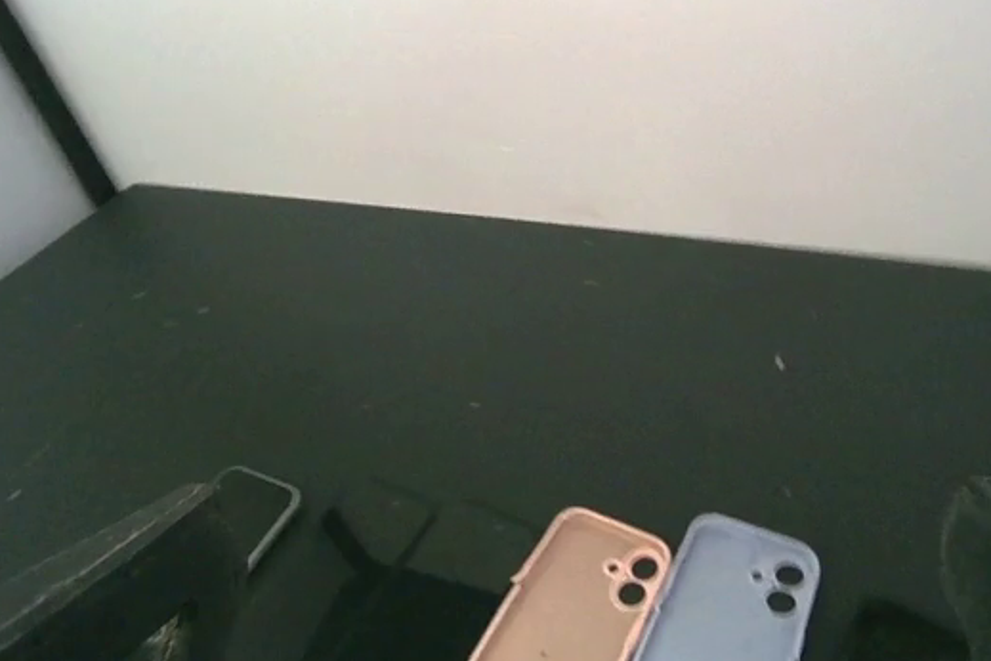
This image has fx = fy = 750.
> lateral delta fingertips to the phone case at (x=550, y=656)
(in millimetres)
Should be 17 mm left.
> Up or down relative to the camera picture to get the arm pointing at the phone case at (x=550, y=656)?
Should be down.
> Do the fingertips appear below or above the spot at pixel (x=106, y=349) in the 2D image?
The fingertips appear below the spot at pixel (x=106, y=349) in the 2D image.
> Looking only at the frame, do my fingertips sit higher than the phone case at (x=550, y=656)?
Yes.
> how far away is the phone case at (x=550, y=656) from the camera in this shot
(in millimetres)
It's 399 mm away.
